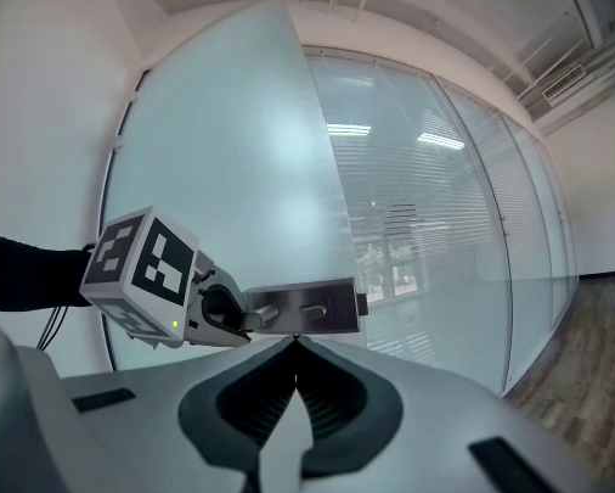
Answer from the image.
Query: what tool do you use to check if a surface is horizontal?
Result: A spirit level.
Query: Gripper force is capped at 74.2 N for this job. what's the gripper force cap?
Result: 74.2 N
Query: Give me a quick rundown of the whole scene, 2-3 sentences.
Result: Indoor space with a frosted glass door and a row of glass panels with blinds behind them. A device with black-and-white square markers is at the door's metal handle, and a dark sleeve shows at the left edge. There's wood-look flooring on the right and grey and black hardware across the bottom of the frame.
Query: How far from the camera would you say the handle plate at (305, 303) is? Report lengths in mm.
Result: 239 millimetres
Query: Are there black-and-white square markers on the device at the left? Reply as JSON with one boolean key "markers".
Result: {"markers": true}
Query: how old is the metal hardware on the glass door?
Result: Can't tell from the photo.
